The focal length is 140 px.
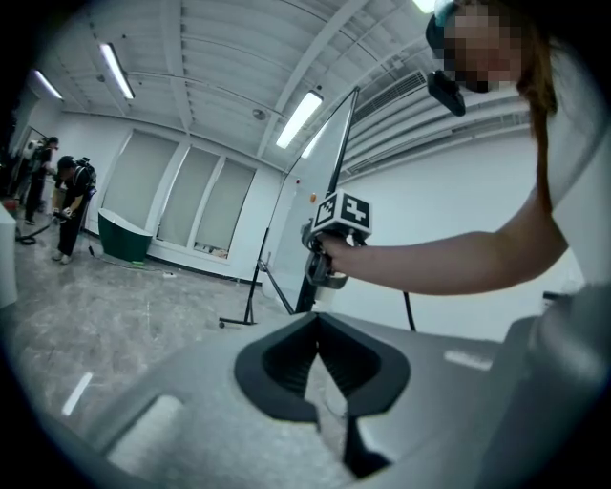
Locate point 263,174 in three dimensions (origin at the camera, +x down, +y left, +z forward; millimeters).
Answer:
(-1465, 1000, 2865)

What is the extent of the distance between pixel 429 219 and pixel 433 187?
0.37 metres

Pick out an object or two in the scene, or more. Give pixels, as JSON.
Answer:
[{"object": "whiteboard", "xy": [321, 157]}, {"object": "green tub", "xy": [123, 239]}]

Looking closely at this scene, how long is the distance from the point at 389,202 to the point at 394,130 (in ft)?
2.76

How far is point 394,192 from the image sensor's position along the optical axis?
1596 mm

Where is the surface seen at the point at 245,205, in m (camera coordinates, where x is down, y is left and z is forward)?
(-0.738, 1.307, 2.736)

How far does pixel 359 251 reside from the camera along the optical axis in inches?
8.58

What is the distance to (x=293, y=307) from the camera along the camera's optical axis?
0.33 meters

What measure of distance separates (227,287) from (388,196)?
2798mm

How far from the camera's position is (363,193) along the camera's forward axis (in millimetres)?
2046

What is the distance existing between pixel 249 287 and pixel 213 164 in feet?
8.49

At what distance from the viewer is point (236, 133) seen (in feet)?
6.99

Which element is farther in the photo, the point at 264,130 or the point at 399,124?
the point at 264,130

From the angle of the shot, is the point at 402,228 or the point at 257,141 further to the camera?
the point at 257,141

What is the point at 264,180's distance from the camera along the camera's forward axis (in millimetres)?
2886

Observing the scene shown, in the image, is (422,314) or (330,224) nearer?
(330,224)

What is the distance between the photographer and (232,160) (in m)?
2.59

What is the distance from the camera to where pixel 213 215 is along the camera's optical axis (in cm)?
249.3
